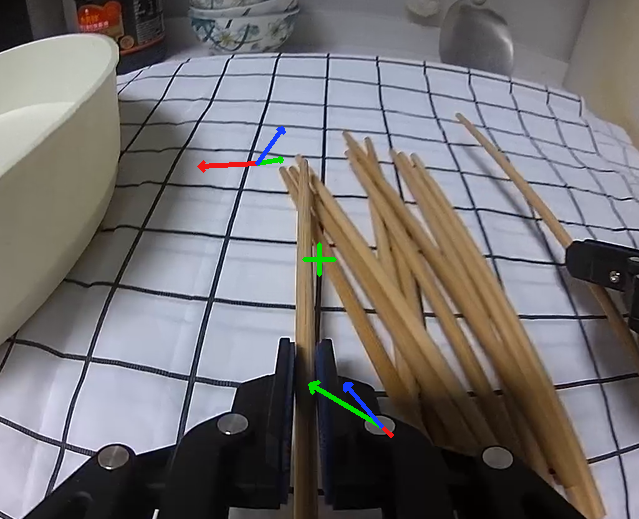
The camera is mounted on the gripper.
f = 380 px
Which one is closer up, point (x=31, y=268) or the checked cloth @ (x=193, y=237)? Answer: point (x=31, y=268)
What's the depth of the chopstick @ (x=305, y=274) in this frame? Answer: 16.5 centimeters
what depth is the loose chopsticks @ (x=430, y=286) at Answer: 16.9 centimeters
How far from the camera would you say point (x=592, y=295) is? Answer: 18.1 centimeters
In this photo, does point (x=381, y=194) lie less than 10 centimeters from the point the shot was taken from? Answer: no
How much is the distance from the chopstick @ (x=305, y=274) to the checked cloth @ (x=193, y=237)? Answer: 6.4 centimeters
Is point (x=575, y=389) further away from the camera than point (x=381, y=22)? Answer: no
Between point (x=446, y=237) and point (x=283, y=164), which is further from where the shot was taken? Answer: point (x=283, y=164)
